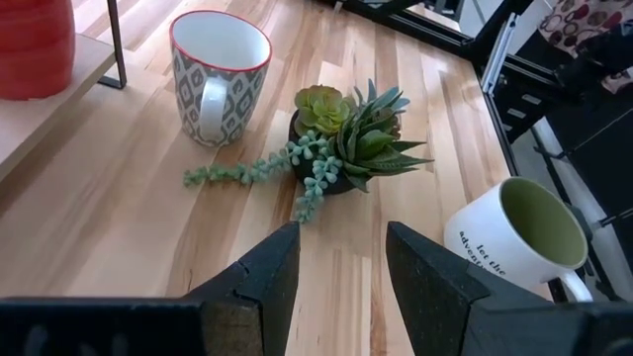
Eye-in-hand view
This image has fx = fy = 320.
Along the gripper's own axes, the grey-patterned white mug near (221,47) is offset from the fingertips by 10.5 cm left, 7.1 cm up and 23.5 cm forward.
